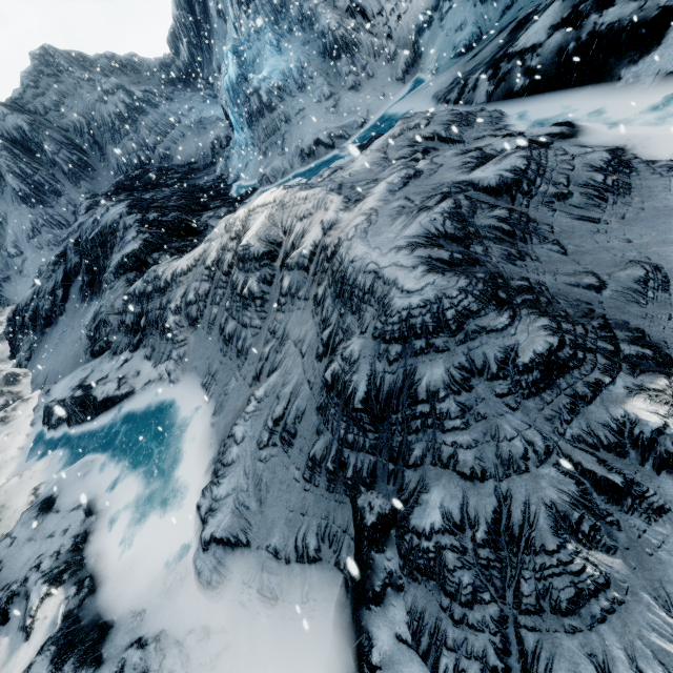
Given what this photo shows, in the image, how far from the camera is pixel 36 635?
4348 millimetres

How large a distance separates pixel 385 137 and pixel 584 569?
8188 millimetres

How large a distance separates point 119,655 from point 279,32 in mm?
18285

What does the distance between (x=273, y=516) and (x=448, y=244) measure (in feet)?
11.4

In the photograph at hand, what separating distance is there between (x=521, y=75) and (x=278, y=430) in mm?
8773

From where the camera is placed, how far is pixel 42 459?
326 inches

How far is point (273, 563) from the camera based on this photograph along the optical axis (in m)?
3.49

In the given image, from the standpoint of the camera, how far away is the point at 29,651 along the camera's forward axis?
13.9 feet

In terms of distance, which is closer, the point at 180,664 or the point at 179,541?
the point at 180,664

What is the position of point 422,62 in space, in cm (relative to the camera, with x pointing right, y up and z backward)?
(317, 1013, -1245)

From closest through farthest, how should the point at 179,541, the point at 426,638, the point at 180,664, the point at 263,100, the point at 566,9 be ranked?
the point at 426,638
the point at 180,664
the point at 179,541
the point at 566,9
the point at 263,100

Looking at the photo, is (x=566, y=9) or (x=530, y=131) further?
(x=566, y=9)

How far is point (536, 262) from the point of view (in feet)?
10.7

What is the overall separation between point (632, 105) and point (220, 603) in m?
9.14

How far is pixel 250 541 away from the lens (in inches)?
148

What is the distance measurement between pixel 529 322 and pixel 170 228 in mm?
11868

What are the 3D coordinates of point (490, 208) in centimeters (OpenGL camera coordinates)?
(170, 141, -371)

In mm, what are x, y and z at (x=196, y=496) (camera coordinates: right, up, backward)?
(-2037, -2327, -4883)

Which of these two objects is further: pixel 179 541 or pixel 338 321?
pixel 179 541

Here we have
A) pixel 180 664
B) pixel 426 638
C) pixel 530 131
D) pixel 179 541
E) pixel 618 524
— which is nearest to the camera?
pixel 618 524

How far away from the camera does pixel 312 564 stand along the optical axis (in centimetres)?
329

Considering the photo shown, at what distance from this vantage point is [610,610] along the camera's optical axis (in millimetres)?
1986

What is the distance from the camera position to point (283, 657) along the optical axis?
3.08 m
